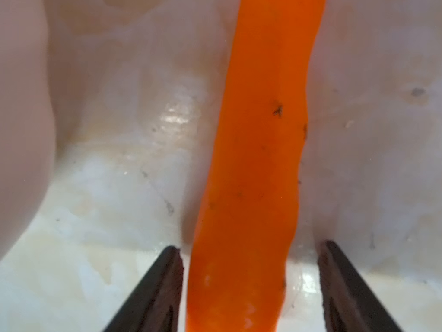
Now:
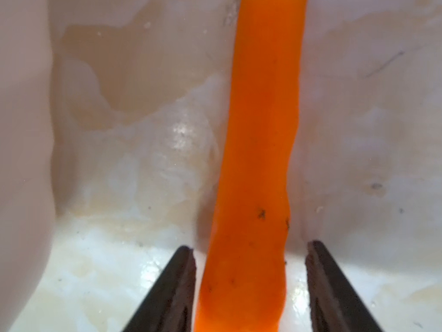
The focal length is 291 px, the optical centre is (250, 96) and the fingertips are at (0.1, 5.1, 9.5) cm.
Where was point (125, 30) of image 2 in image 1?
out of view
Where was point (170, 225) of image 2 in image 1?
[177, 150]
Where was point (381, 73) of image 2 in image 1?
out of view
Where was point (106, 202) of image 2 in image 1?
[104, 124]
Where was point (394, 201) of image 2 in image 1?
[438, 110]
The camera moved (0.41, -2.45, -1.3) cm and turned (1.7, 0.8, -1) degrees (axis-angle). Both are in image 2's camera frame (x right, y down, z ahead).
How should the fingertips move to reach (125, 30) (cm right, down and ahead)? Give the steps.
Match in image 1: out of view, so can't triangulate
Estimated depth ~ 8.2 cm
Right of the camera ~ -3.6 cm
Down from the camera ~ -1.7 cm
From the fingertips = (right, down, depth) - fingertips = (-3.6, -1.7, 8.2) - (0.1, 5.1, 9.5) = (-3.7, -6.8, -1.3) cm
Between the fingers? no
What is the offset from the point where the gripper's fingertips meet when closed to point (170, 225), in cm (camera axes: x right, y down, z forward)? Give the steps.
Match in image 1: (177, 150)
Lens distortion: small
Corrected for the turn = (177, 150) rotated by (-1.7, -0.8, 1) degrees = (171, 158)
Parallax in y = 158 - 225 = -67 px
Pixels from centre = 158 - 96 = 62 px
Depth = (focal length * move down - pixels from centre * move ahead) / parallax = (291 * (-2.45) - 62 * (-1.3)) / (-67) = (-712.95 - (-80.6)) / (-67) = -632.35 / (-67) = 9.4 cm
Right of the camera ~ -2.6 cm
Down from the camera ~ 3.9 cm
From the fingertips = (right, down, depth) - fingertips = (-2.6, 3.9, 9.4) - (0.1, 5.1, 9.5) = (-2.7, -1.2, -0.1) cm
Between the fingers? maybe
